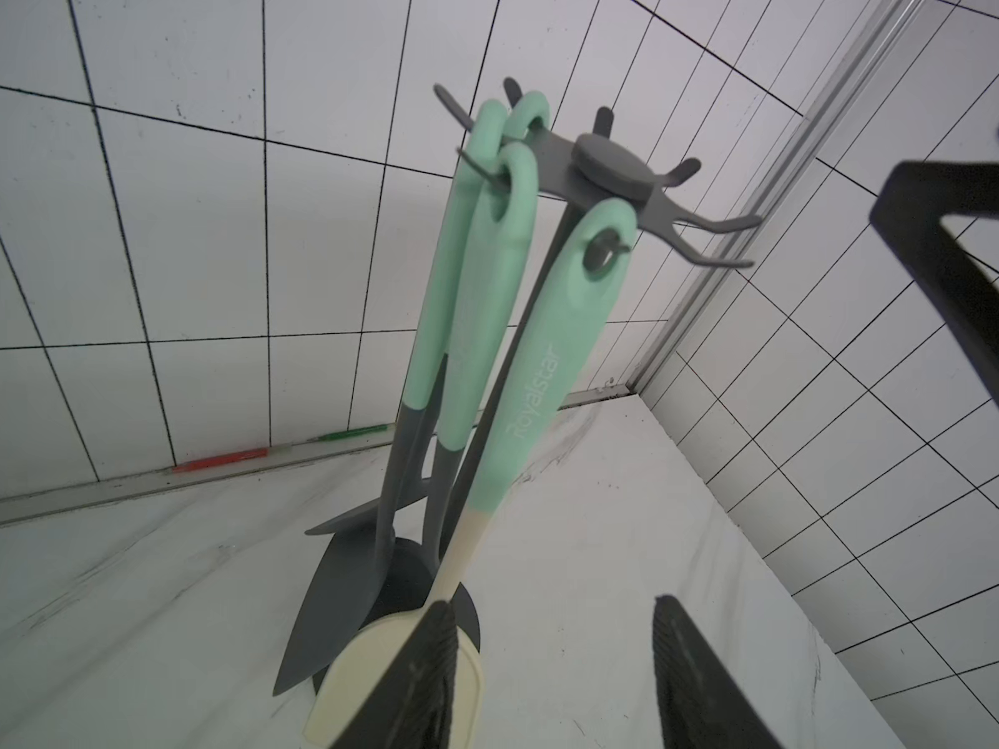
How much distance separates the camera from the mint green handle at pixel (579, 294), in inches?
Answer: I'd estimate 4.3 inches.
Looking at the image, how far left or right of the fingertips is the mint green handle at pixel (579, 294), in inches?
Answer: Estimate: 0.3 inches right.
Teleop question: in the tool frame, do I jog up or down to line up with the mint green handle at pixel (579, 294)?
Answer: Move the gripper up.
